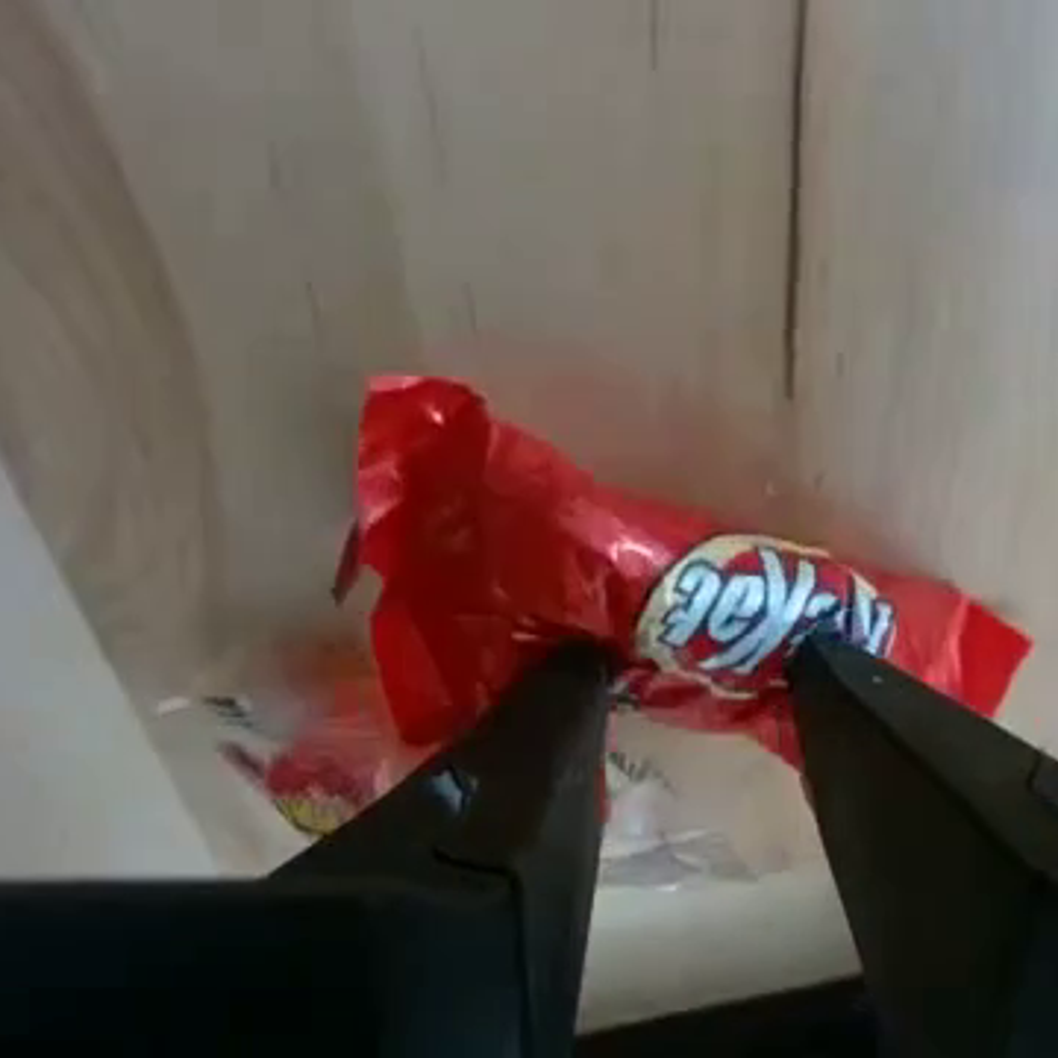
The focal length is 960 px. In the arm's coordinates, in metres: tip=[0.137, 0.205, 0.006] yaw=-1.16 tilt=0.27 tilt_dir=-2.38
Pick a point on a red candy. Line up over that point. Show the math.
Red candy: pixel (527, 559)
Where the gripper would land: (726, 683)
Gap right in the picture ≈ -0.021 m
Gap up in the picture ≈ 0.019 m
Picture right, in the arm's axes = (cos(yaw), sin(yaw)) = (cos(-1.16), sin(-1.16)) = (0.399, -0.917)
Picture up, in the arm's axes = (-sin(yaw), cos(yaw)) = (0.917, 0.399)
Move = gap right × picture right + gap up × picture up = -0.021 × (0.399, -0.917) + 0.019 × (0.917, 0.399) = (0.009, 0.027) m
New position = tip + move = (0.137, 0.205) + (0.009, 0.027) = (0.146, 0.232) m
Distance to move = √(0.009² + 0.027²) = 0.028 m
Lined up before the move (within 0.02 m)? 0.028 ≥ 0.02, so no
